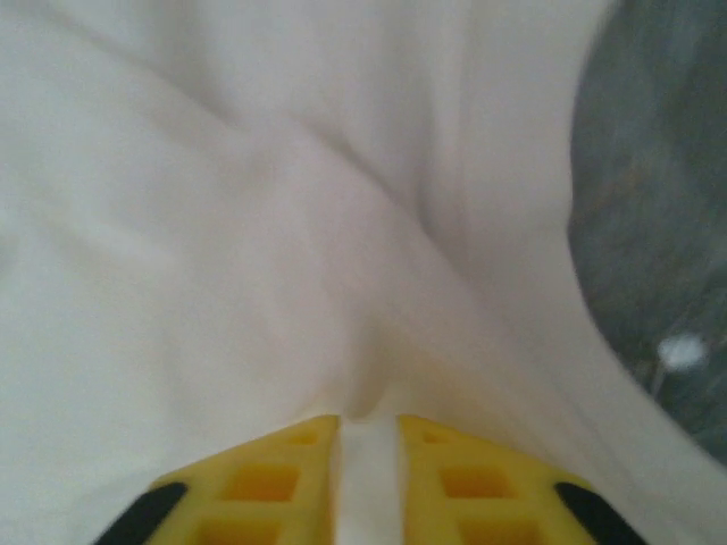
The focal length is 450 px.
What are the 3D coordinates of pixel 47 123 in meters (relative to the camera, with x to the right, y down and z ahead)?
(-0.089, -0.040, 0.122)

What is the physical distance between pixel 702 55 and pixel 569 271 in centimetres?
4.8

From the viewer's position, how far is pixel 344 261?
0.111 meters

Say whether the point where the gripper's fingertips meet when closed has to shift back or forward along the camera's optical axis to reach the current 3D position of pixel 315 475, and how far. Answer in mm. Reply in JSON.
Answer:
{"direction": "back", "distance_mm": 27}

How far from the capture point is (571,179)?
95 mm

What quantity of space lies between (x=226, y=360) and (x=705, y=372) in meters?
0.117

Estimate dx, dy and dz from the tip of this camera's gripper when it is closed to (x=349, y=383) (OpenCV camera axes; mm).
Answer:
(-5, -5, 24)

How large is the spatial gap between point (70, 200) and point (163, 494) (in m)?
0.099

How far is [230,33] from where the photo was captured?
10.5 cm

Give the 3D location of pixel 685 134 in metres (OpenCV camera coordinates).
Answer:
(0.064, -0.027, 0.088)

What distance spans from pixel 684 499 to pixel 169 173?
15.1cm

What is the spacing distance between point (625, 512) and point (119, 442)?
13.6 centimetres

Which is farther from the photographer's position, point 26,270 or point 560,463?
point 26,270

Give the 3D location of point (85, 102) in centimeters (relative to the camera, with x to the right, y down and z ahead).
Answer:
(-7.6, -4.5, 11.8)

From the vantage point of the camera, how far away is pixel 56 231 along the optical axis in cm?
12.7

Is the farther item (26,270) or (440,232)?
(26,270)

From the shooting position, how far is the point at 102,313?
12.6cm

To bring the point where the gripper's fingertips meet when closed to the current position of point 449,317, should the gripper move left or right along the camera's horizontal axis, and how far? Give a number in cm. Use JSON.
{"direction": "right", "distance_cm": 1.9}

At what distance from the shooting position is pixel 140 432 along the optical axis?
12.4cm

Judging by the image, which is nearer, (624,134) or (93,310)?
(624,134)

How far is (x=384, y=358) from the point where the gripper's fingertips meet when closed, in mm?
24

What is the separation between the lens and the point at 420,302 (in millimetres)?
108

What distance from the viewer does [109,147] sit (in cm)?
11.9

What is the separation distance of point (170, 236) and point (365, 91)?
0.065m

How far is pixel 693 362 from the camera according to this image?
0.097 m
